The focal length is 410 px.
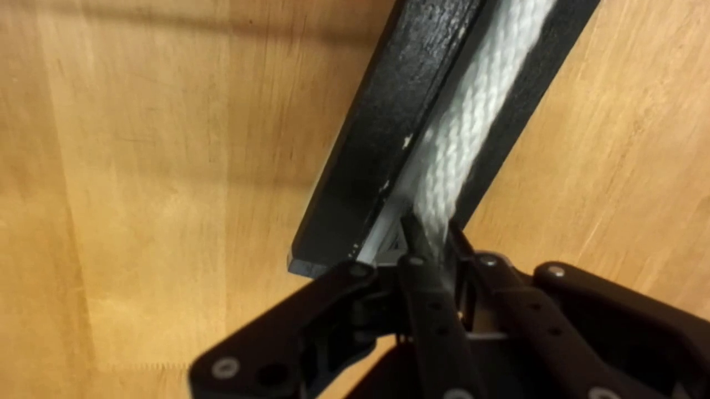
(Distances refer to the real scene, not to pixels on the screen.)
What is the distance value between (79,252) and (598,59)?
30.0cm

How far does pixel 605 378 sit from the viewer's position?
72mm

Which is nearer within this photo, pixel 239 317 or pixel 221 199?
pixel 221 199

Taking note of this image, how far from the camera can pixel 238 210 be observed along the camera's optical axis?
0.225 metres

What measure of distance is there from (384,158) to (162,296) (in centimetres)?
16.6

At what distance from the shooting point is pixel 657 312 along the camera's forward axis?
102 mm

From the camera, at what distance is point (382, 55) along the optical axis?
14.5cm

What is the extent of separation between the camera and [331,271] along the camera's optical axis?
121 mm

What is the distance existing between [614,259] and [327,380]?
0.859 feet

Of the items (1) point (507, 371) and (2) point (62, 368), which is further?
(2) point (62, 368)

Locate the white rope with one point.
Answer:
(477, 110)

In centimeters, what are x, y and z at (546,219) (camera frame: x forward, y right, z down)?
(26.2, 12.2, 1.1)

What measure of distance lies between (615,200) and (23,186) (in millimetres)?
338

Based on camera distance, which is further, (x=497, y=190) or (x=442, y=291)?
(x=497, y=190)

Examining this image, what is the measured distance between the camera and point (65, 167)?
0.654 ft

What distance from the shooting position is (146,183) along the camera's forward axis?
0.687 feet

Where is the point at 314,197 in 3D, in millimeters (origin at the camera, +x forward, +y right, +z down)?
(170, -18, -2)

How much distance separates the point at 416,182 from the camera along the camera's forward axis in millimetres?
167
